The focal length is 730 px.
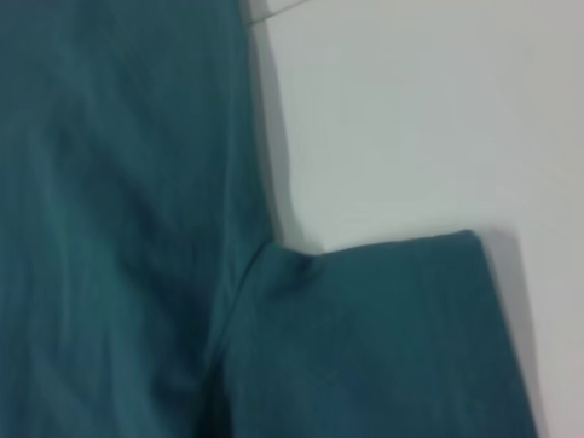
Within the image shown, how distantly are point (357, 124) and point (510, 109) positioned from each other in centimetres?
5.6

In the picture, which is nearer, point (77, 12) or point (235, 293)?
point (235, 293)

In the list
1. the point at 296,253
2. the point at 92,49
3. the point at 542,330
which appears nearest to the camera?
the point at 542,330

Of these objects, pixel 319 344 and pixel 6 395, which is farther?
pixel 6 395

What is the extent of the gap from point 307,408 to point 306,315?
0.105 feet

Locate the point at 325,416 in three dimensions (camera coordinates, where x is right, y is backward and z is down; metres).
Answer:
(0.011, -0.234, 0.063)

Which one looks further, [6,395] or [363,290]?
[6,395]

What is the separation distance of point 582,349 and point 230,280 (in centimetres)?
12.2

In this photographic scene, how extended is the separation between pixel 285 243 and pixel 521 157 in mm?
87

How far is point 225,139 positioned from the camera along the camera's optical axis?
306 millimetres

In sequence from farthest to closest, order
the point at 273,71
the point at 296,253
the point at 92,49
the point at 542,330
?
the point at 92,49
the point at 273,71
the point at 296,253
the point at 542,330

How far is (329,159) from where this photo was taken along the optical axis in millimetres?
280

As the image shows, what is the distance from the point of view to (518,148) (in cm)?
24.9

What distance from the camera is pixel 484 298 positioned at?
0.751 ft

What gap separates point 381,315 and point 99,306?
11.7 cm

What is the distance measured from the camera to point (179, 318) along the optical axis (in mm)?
272

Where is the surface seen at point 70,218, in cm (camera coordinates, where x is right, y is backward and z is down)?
(-9.8, -32.2, 0.0)

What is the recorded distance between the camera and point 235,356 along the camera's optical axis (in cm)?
25.7

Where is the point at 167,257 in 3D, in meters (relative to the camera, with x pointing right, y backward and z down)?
(-0.049, -0.289, 0.015)

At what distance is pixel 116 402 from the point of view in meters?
0.27

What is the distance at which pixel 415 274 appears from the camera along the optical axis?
9.52 inches

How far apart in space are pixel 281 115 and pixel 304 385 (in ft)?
0.37

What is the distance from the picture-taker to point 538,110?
252mm
